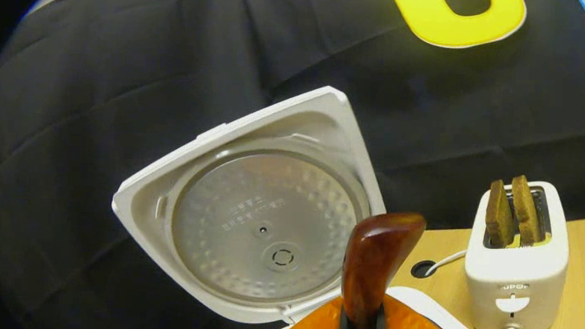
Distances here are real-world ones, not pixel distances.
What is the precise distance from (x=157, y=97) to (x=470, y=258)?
3.080 ft

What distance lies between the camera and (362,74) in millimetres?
654

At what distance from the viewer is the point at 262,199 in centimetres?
22.3

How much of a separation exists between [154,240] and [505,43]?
700 millimetres

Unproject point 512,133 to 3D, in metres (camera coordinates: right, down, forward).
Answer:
(0.484, -0.092, 0.444)

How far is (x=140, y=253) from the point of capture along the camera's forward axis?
0.747 m

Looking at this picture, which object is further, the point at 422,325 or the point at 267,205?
the point at 267,205

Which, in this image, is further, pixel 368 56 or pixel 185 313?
pixel 185 313

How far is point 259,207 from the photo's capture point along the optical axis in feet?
0.737

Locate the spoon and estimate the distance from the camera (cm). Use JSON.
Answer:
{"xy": [375, 262], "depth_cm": 8.9}

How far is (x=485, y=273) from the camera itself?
0.199m

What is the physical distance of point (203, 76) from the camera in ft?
2.794

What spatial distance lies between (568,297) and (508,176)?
37.9 cm

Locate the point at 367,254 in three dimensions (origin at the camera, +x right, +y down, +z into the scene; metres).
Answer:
(0.026, 0.037, 0.089)

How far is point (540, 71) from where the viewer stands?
339 millimetres

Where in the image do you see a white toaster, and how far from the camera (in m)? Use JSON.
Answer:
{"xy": [515, 274], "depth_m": 0.171}

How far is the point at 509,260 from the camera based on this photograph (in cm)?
18.9

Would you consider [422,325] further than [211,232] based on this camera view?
No

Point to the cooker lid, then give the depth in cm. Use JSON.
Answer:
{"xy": [258, 211], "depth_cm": 22.6}

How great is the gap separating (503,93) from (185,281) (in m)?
0.678
